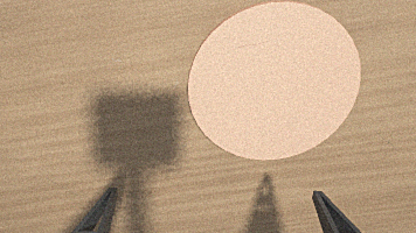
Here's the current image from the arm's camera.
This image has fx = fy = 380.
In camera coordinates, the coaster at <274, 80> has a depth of 21.6cm.
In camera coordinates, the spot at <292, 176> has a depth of 25.4cm.
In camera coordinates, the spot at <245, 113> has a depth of 22.5cm.
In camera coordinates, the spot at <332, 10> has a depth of 20.2cm.
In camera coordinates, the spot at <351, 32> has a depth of 20.8cm.
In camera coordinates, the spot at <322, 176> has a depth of 25.5cm.
